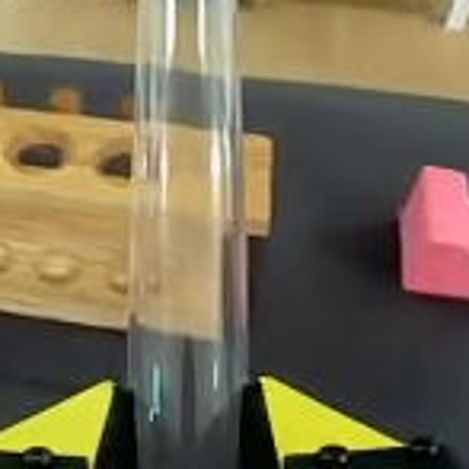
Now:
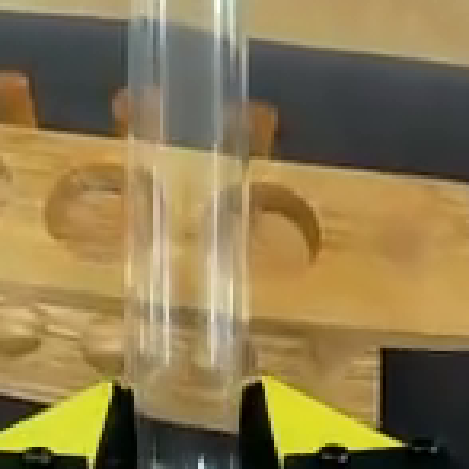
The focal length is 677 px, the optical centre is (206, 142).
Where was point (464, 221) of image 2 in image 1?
[262, 159]
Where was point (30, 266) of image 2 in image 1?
out of view
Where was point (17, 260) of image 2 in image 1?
out of view
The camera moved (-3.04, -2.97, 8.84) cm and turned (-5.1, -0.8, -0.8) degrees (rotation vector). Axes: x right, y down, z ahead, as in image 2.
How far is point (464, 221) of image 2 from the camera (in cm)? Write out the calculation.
Match in image 1: (262, 159)
Lens distortion: too large to triangulate
Depth by eye ≈ 12.8 cm
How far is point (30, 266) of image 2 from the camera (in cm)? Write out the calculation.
Match in image 1: out of view, so can't triangulate
Depth by eye ≈ 11.7 cm
